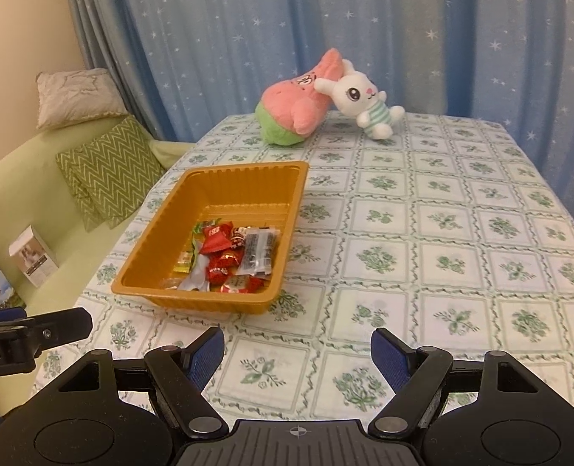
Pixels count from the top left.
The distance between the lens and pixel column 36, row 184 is 100 cm.
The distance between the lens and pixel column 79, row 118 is 111 cm.
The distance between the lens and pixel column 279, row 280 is 31 cm.
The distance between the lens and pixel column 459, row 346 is 29 cm.
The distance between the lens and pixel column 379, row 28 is 74 cm.
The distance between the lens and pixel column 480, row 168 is 53 cm.
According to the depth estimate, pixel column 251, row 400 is 28 cm from the camera.
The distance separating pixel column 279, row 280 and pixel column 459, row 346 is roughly 21 cm.
